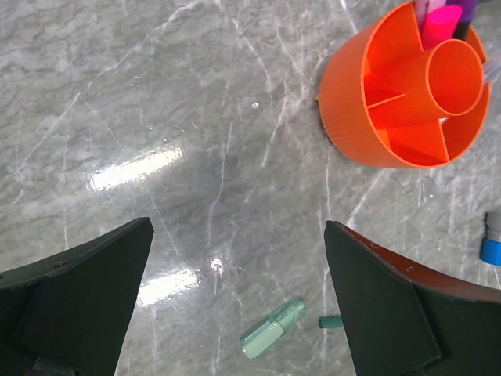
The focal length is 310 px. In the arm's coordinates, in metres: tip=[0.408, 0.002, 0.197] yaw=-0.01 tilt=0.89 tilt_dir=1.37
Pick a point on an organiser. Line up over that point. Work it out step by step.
Organiser: pixel (407, 94)
Going straight down, the gripper lands at: (206, 204)
Error right in the picture ≈ 0.165 m
Error up in the picture ≈ 0.102 m
Picture right, in the arm's axes = (cos(yaw), sin(yaw)) = (cos(-0.01), sin(-0.01)) = (1.000, -0.010)
Picture up, in the arm's axes = (-sin(yaw), cos(yaw)) = (0.010, 1.000)
Move = error right × picture right + error up × picture up = 0.165 × (1.000, -0.010) + 0.102 × (0.010, 1.000) = (0.166, 0.100) m
New position = tip + move = (0.408, 0.002) + (0.166, 0.100) = (0.574, 0.102) m
Distance to move = √(0.166² + 0.100²) = 0.194 m
Lined up before the move (within 0.02 m)? 0.194 ≥ 0.02, so no
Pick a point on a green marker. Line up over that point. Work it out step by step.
Green marker: pixel (272, 327)
Going straight down, the gripper lands at: (206, 204)
Error right in the picture ≈ 0.073 m
Error up in the picture ≈ -0.137 m
Picture right, in the arm's axes = (cos(yaw), sin(yaw)) = (cos(-0.01), sin(-0.01)) = (1.000, -0.010)
Picture up, in the arm's axes = (-sin(yaw), cos(yaw)) = (0.010, 1.000)
Move = error right × picture right + error up × picture up = 0.073 × (1.000, -0.010) + (-0.137) × (0.010, 1.000) = (0.072, -0.138) m
New position = tip + move = (0.408, 0.002) + (0.072, -0.138) = (0.480, -0.136) m
Distance to move = √(0.072² + (-0.138)²) = 0.156 m
Lined up before the move (within 0.02 m)? 0.156 ≥ 0.02, so no
